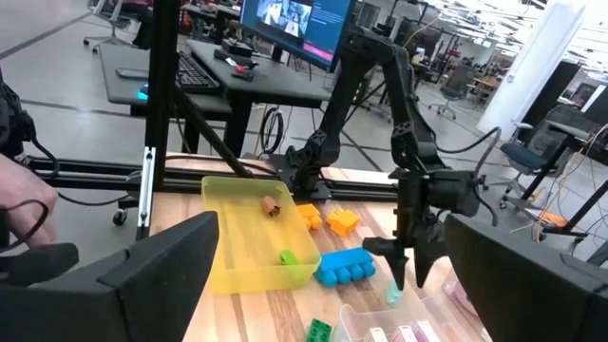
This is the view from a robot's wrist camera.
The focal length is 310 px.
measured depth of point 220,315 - 0.459 m
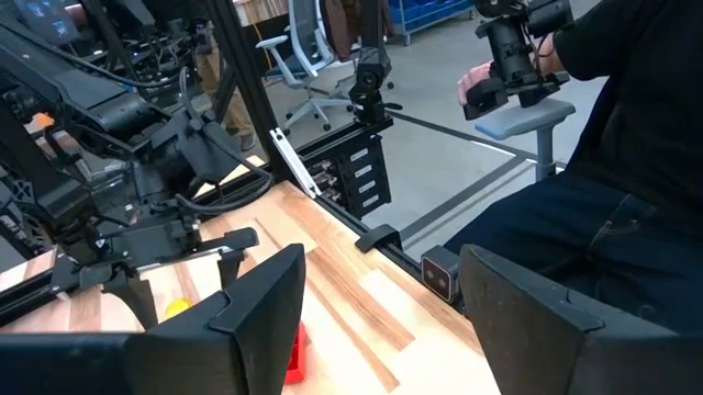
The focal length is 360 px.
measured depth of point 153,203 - 0.361 m
